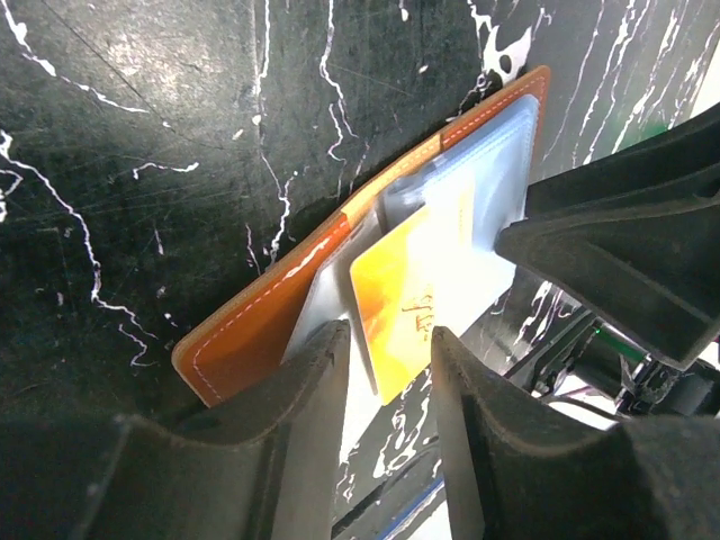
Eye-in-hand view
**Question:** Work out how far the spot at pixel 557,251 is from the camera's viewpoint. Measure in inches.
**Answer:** About 7.0 in.

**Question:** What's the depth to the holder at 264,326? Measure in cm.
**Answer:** Looks like 13.5 cm.

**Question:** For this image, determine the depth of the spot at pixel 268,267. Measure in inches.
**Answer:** 5.3 in.

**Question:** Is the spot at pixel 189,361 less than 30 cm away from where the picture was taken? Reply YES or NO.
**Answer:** YES

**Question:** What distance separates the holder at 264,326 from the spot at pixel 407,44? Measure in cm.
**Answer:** Straight line: 8.5 cm.

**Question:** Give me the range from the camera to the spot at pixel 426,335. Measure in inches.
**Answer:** It's roughly 7.5 in from the lens.

